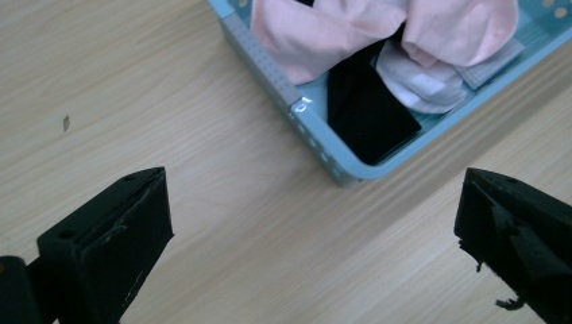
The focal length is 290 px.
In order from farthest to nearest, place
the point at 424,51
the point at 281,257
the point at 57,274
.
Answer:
the point at 424,51, the point at 281,257, the point at 57,274

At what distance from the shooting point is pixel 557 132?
0.268m

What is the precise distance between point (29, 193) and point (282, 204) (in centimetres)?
21.5

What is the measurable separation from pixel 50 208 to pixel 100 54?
150mm

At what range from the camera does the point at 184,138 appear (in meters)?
0.261

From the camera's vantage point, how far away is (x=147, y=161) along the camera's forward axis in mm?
255

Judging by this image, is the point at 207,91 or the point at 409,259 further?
the point at 207,91

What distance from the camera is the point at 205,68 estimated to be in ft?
0.921

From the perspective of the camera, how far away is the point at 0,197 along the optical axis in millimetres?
245

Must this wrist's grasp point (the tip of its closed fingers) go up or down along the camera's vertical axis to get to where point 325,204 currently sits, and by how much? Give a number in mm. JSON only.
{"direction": "down", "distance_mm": 28}

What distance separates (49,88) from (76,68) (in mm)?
30

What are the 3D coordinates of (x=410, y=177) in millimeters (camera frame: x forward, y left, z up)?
(256, -109, -13)

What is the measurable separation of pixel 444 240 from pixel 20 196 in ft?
1.172

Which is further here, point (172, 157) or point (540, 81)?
point (540, 81)

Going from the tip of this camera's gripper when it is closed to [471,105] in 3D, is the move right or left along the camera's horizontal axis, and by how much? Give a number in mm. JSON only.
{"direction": "right", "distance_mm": 106}

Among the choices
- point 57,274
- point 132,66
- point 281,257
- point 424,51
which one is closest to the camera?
point 57,274

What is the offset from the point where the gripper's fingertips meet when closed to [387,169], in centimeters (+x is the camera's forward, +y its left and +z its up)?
(5.5, -4.9, 0.3)

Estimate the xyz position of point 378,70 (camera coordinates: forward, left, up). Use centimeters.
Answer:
(27.1, -8.6, 8.5)

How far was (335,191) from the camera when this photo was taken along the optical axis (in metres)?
0.251

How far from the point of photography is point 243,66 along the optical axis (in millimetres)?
282

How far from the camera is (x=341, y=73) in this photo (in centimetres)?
25.9

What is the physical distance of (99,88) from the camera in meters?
0.274

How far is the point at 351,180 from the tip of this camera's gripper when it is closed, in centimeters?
11.7

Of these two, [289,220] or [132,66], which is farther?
[132,66]

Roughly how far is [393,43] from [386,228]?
167 millimetres

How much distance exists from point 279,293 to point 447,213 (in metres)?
0.155

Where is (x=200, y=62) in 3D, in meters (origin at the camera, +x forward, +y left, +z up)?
(0.283, 0.083, 0.096)
